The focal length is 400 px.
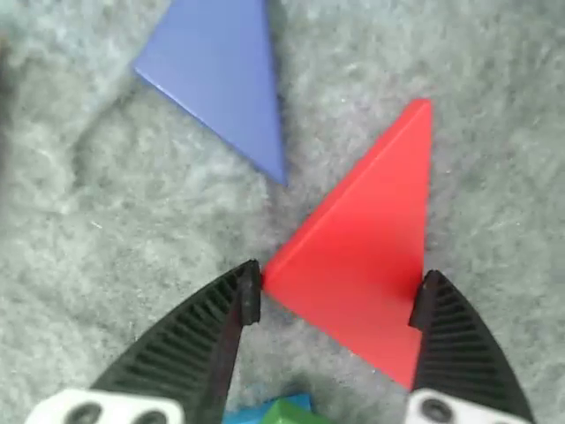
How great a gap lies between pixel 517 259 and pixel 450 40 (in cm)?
7.0

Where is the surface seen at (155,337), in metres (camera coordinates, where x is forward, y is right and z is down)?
(0.090, -0.031, 0.028)

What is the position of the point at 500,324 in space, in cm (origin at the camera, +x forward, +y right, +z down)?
(13.3, 6.9, 3.7)

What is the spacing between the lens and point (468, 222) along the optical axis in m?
0.121

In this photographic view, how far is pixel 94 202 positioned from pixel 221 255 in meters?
0.039

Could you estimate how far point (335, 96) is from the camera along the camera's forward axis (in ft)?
0.355

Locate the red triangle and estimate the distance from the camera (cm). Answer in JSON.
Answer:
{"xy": [371, 256], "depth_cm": 11.0}

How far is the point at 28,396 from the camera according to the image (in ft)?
0.433

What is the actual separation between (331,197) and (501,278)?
0.208ft

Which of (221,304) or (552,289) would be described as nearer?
(221,304)

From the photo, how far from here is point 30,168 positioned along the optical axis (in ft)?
0.358

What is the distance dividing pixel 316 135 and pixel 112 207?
0.061 meters

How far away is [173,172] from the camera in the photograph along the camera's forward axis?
112 millimetres

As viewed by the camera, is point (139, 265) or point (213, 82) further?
point (139, 265)

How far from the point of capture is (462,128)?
113 millimetres

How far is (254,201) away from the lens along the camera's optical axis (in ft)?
0.378

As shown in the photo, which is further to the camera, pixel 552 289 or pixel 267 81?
pixel 552 289

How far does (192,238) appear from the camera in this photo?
0.388 ft
